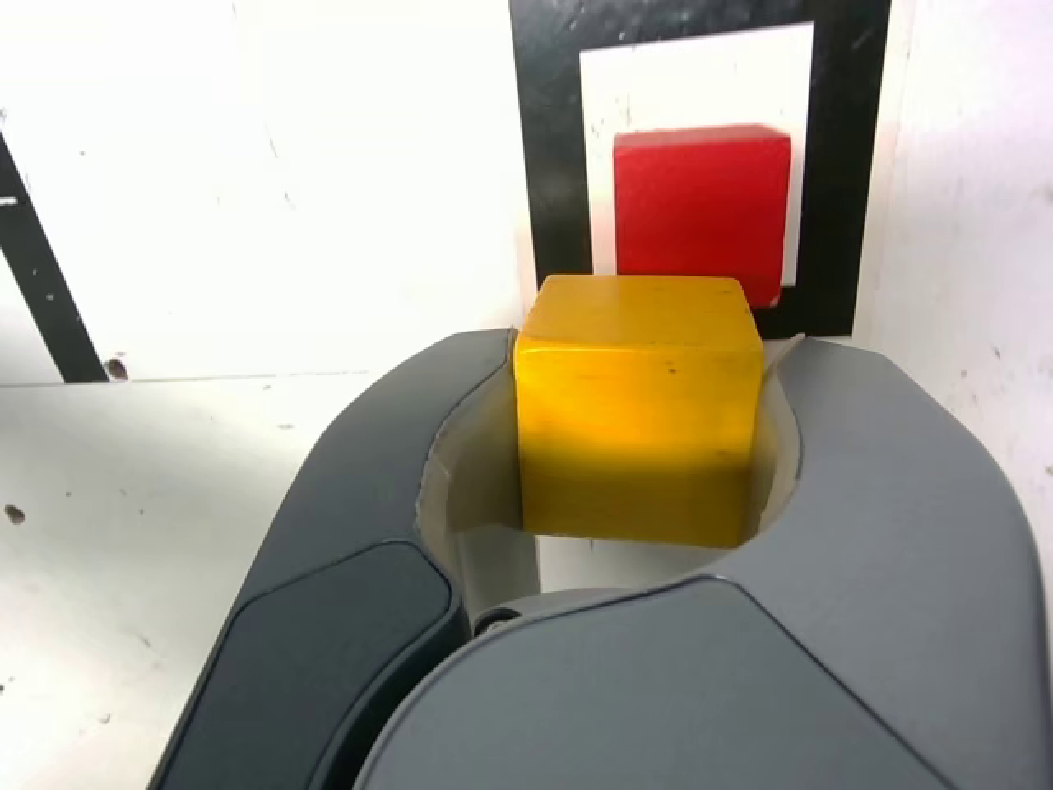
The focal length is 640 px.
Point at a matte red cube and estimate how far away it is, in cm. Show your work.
Pixel: (703, 213)
Opposite edges: (616, 216), (785, 216)
Size in pixels = 785 − 616 = 169 px
Actual size ≈ 3.8 cm
Distance = focal length × actual size / size in pixels = 640 × 3.8 / 169 = 14.4 cm
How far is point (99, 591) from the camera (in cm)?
29.9
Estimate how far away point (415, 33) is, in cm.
17.9
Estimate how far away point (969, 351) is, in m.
0.197
